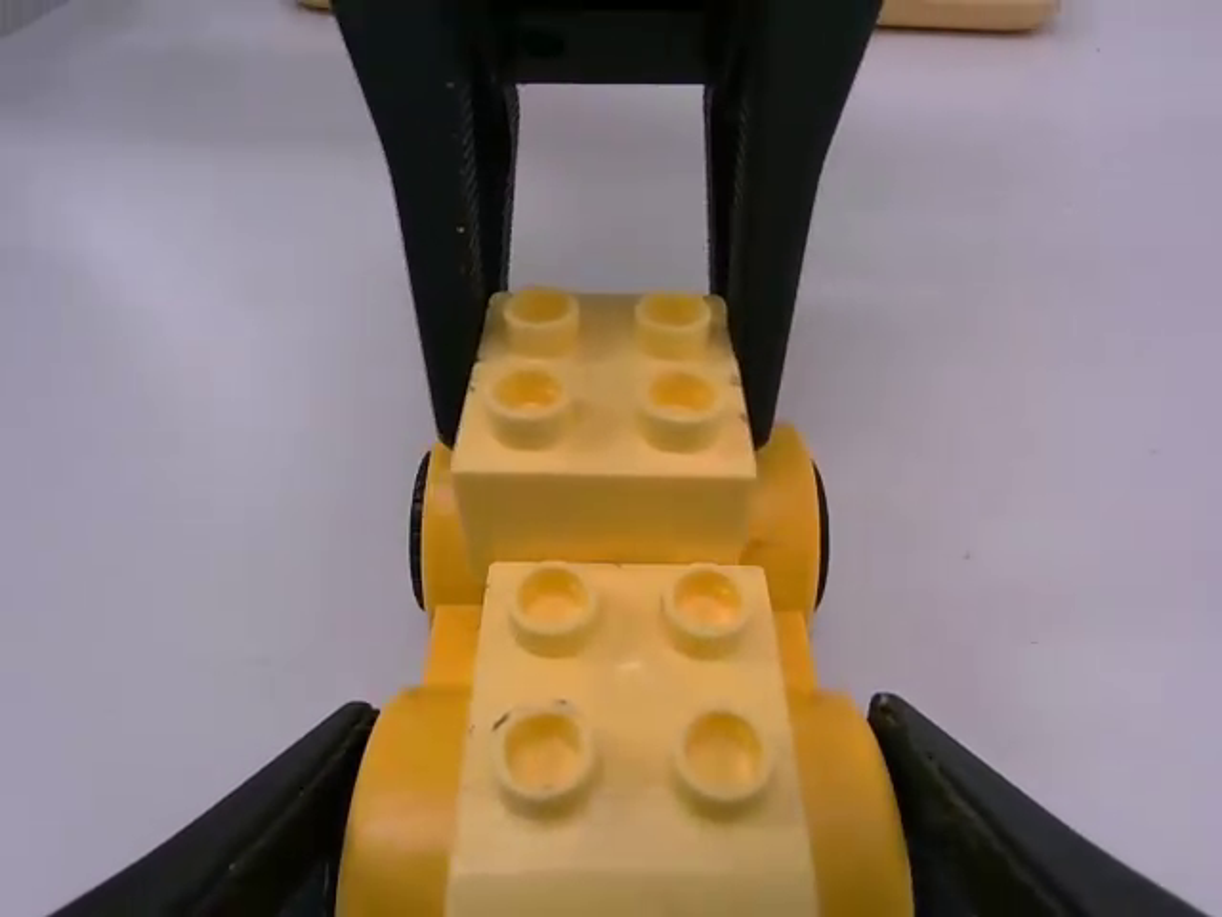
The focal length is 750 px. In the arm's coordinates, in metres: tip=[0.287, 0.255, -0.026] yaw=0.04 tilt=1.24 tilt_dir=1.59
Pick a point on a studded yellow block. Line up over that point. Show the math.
Studded yellow block: pixel (608, 505)
Going straight down, the gripper lands at: (618, 741)
Gap right in the picture ≈ -0.002 m
Gap up in the picture ≈ 0.015 m
Picture right, in the arm's axes = (cos(yaw), sin(yaw)) = (cos(0.04), sin(0.04)) = (0.999, 0.040)
Picture up, in the arm's axes = (-sin(yaw), cos(yaw)) = (-0.040, 0.999)
Move = gap right × picture right + gap up × picture up = -0.002 × (0.999, 0.040) + 0.015 × (-0.040, 0.999) = (-0.003, 0.015) m
Goal = tip + move = (0.287, 0.255) + (-0.003, 0.015) = (0.284, 0.270) m
Length of the move = √((-0.003)² + 0.015²) = 0.015 m
Lined up to begin with (within 0.02 m)? 0.015 < 0.02, so yes
